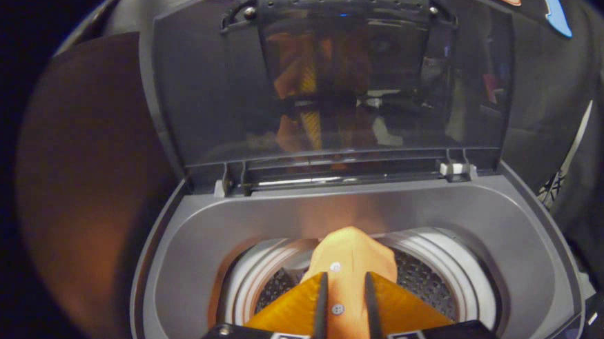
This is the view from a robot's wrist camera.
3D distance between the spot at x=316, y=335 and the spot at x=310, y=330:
0.005 m
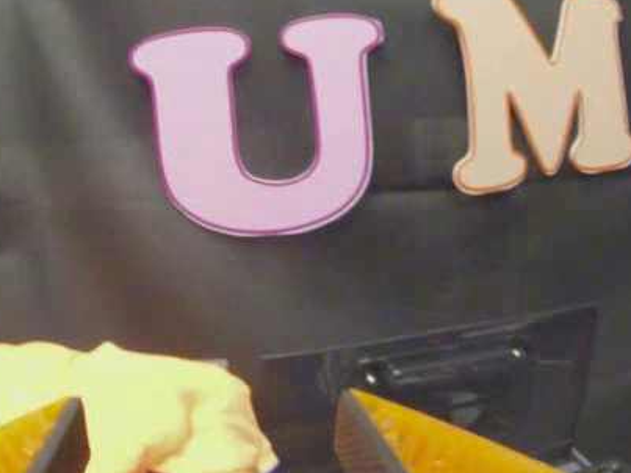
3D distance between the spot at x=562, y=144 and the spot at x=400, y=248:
0.309 m
